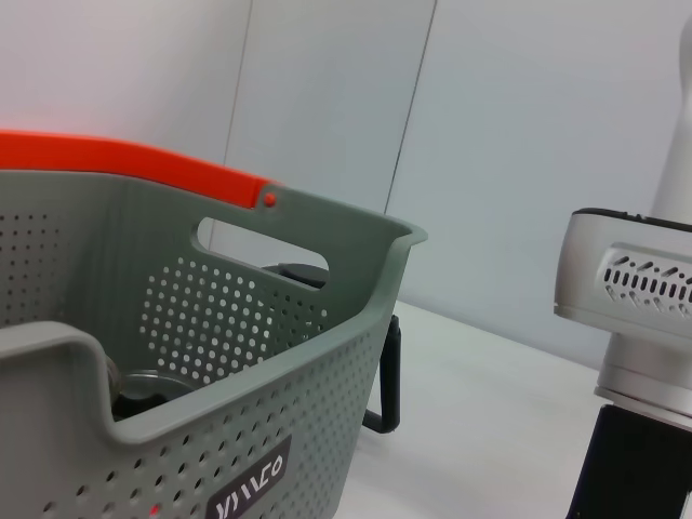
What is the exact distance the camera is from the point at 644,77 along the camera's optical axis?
0.770 meters

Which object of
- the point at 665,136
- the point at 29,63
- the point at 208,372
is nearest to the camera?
the point at 29,63

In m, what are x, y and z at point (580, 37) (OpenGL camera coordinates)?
(0.288, 0.271, -0.795)

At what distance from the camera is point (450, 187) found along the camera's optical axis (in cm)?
88.8

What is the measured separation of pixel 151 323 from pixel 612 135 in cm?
59.0

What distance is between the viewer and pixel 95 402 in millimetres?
164

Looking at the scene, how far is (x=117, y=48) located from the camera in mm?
464

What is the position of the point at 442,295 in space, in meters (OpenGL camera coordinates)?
(0.144, -0.045, -0.910)

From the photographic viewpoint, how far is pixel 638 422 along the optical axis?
0.276 metres

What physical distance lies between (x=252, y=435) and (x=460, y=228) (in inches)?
26.79

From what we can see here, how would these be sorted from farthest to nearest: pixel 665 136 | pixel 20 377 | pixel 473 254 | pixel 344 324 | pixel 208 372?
pixel 473 254 → pixel 665 136 → pixel 208 372 → pixel 344 324 → pixel 20 377

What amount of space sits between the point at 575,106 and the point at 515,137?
0.079 metres

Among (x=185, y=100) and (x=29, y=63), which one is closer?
(x=29, y=63)

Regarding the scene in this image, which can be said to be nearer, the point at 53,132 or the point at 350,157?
the point at 53,132

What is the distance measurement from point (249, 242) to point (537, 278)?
15.24 inches

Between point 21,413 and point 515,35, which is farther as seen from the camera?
point 515,35

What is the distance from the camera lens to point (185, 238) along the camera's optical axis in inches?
18.63

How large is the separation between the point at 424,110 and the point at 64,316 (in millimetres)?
576

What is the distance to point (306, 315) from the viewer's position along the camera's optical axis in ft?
1.457

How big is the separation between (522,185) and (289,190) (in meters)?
0.486

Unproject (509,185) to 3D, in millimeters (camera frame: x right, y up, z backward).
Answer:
(221, 101, -853)

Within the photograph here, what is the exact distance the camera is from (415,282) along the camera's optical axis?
0.927 metres

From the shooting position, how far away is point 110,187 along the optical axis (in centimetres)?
46.8
